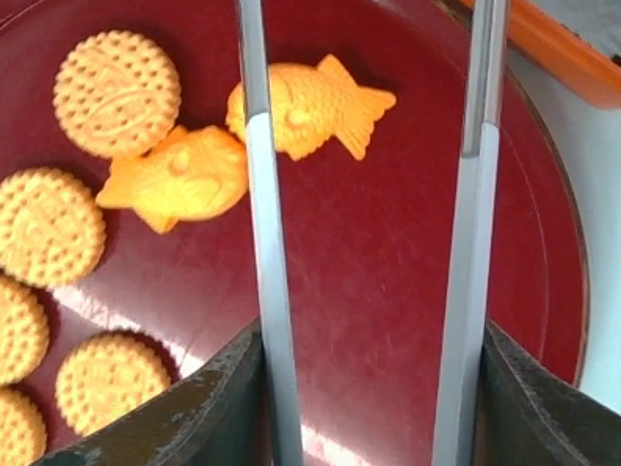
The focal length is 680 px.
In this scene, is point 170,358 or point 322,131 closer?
point 322,131

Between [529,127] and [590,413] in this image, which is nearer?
[590,413]

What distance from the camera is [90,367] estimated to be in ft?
0.956

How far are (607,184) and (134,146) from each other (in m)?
0.190

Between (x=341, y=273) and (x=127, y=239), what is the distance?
0.090 metres

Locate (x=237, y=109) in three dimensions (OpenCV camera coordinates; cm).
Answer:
(-2.7, -4.7, 26.2)

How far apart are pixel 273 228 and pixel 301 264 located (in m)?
0.153

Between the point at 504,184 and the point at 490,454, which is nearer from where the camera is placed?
the point at 490,454

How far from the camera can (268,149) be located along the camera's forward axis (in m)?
0.131

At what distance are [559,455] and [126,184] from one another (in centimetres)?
23.0

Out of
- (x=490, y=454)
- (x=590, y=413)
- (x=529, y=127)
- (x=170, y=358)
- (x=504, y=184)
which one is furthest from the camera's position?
(x=170, y=358)

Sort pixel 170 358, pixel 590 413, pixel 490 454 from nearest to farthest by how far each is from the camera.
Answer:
pixel 590 413 → pixel 490 454 → pixel 170 358

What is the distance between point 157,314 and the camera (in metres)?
0.295

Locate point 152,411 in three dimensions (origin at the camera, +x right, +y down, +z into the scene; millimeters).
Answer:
(-21, 25, 95)

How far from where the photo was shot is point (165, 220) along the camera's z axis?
274 millimetres

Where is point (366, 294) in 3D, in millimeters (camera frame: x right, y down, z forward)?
(24, 26, 284)

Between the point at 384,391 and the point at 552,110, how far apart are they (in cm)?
13.8

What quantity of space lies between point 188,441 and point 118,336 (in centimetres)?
22.1

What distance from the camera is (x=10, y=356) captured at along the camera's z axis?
29.4 centimetres

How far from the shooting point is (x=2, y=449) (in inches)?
11.87

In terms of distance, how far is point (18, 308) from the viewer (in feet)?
0.951

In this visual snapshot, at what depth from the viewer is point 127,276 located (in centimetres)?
29.4

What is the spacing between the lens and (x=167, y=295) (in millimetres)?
293
